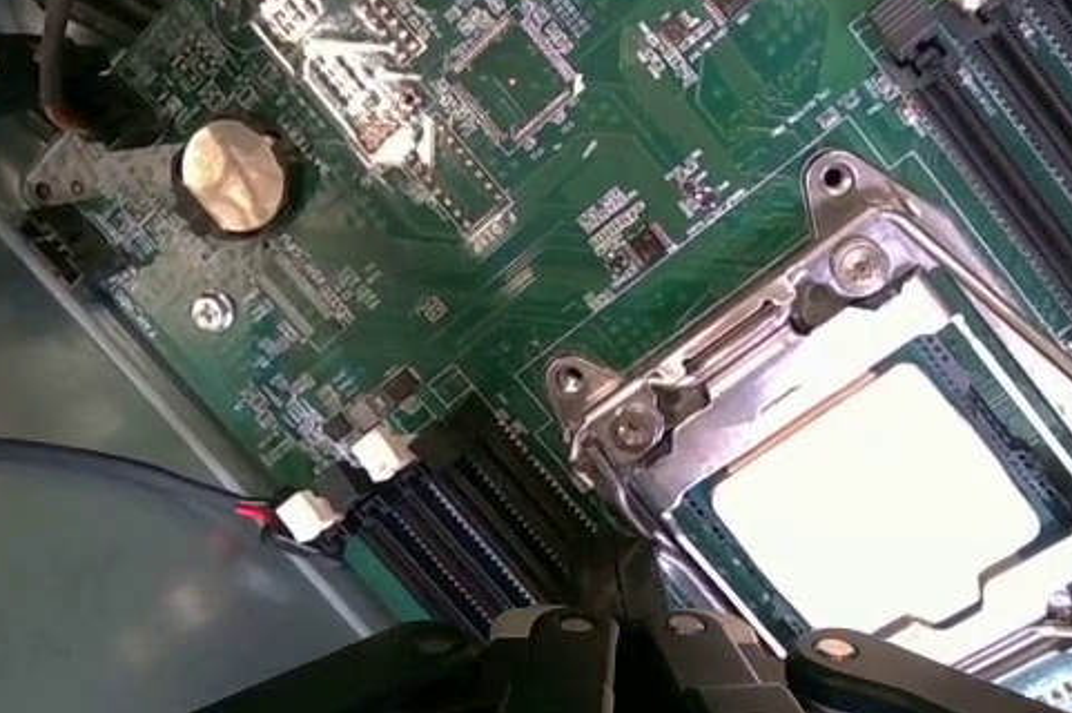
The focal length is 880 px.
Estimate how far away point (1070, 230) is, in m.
0.134
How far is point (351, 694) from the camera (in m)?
0.093
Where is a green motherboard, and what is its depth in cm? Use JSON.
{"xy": [567, 125], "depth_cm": 14.7}
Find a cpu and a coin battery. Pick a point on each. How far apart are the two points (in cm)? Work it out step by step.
Cpu: at (899, 486), depth ≈ 14.5 cm
Coin battery: at (235, 177), depth ≈ 15.6 cm
Offset across the image ≈ 12.6 cm
Depth offset = 15.6 − 14.5 = 1.1 cm
Straight-line distance = √(offset across the image² + depth offset²) = √(12.6² + 1.1²) = 12.6 cm
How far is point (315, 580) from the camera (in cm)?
17.4
